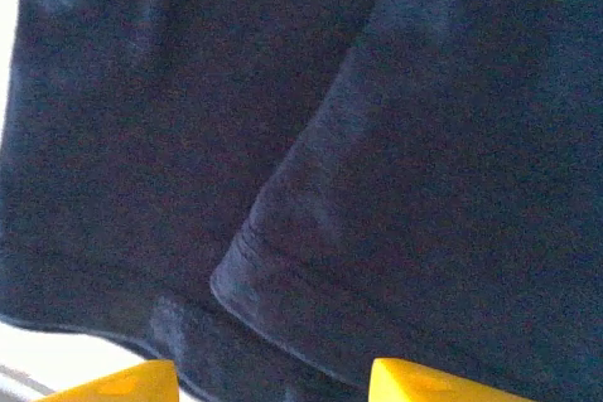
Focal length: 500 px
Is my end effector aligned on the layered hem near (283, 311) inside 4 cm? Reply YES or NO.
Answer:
YES.
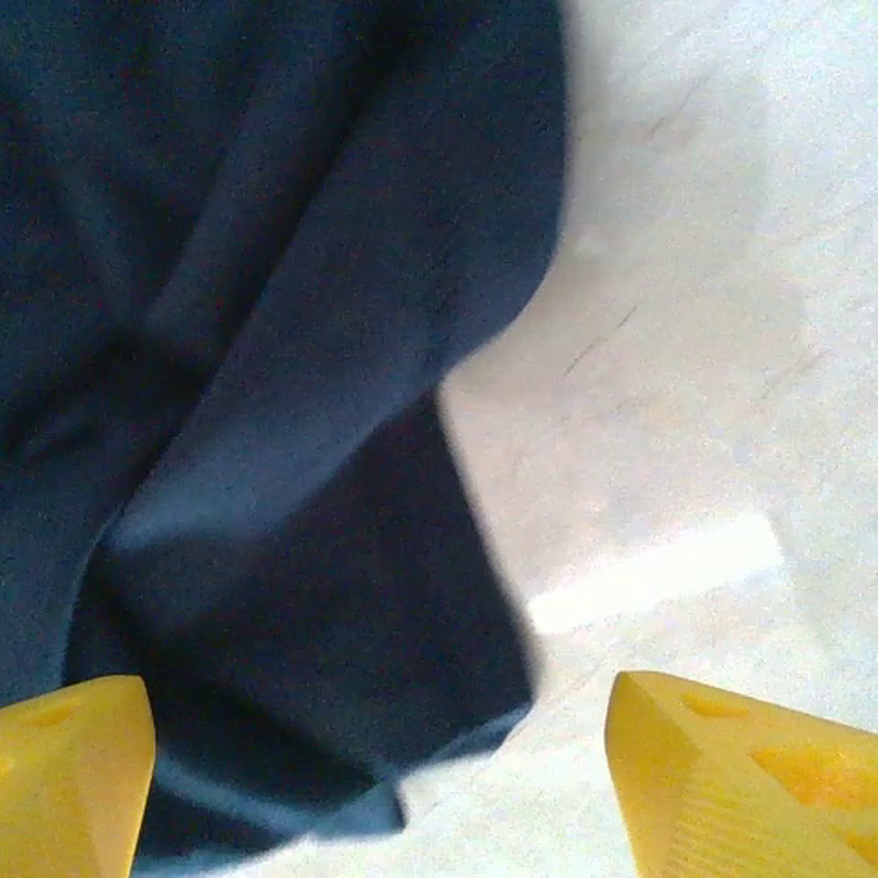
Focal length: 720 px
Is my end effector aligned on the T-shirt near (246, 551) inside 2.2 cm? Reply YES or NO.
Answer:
NO.
